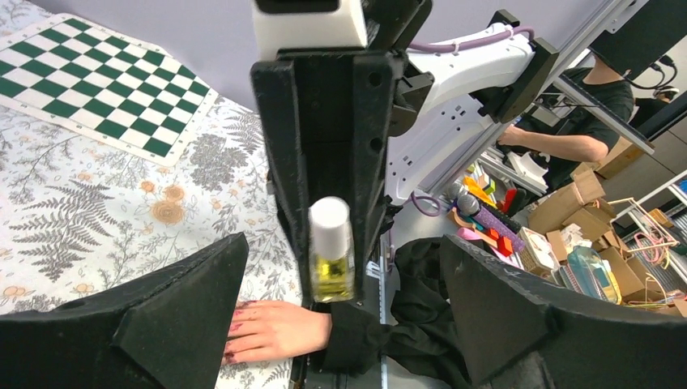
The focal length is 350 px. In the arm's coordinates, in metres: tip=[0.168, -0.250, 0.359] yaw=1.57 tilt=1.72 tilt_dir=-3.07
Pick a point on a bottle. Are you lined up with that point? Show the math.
Bottle: at (332, 265)
Where the gripper would land if lowered vertically: (338, 244)
Gap right in the picture: about 0.006 m
Gap up in the picture: about 0.003 m
Picture right, in the arm's axes = (cos(yaw), sin(yaw)) = (cos(1.57), sin(1.57)) = (0.001, 1.000)
Picture up, in the arm's axes = (-sin(yaw), cos(yaw)) = (-1.000, 0.001)
Move = gap right * picture right + gap up * picture up = 0.006 * (0.001, 1.000) + 0.003 * (-1.000, 0.001) = (-0.003, 0.006) m
New position = tip + move = (0.168, -0.250) + (-0.003, 0.006) = (0.165, -0.244) m
Distance to move = sqrt((-0.003)^2 + 0.006^2) = 0.007 m
Lined up (within 0.02 m)? 0.007 < 0.02, so yes
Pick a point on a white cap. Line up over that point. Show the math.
White cap: at (330, 230)
Where the gripper would land if lowered vertically: (338, 244)
Gap right in the picture: about -0.007 m
Gap up in the picture: about -0.002 m
Picture right, in the arm's axes = (cos(yaw), sin(yaw)) = (cos(1.57), sin(1.57)) = (0.001, 1.000)
Picture up, in the arm's axes = (-sin(yaw), cos(yaw)) = (-1.000, 0.001)
Move = gap right * picture right + gap up * picture up = -0.007 * (0.001, 1.000) + (-0.002) * (-1.000, 0.001) = (0.002, -0.007) m
New position = tip + move = (0.168, -0.250) + (0.002, -0.007) = (0.170, -0.257) m
Distance to move = sqrt(0.002^2 + (-0.007)^2) = 0.007 m
Lined up to begin with (within 0.02 m)? 0.007 < 0.02, so yes
